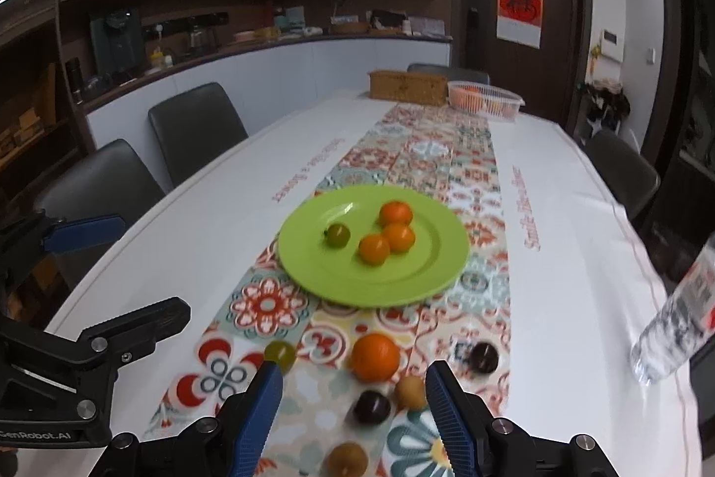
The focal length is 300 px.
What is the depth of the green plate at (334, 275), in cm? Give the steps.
Actual size: about 21.5 cm
Opposite edges: (277, 246), (468, 246)
Apparent size = 468 - 277 = 191 px
Distance from the camera = focal length * actual size / apparent size = 300 * 21.5 / 191 = 33.8 cm
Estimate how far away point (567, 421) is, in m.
0.198
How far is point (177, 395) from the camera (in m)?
0.231
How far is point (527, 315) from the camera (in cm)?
27.9
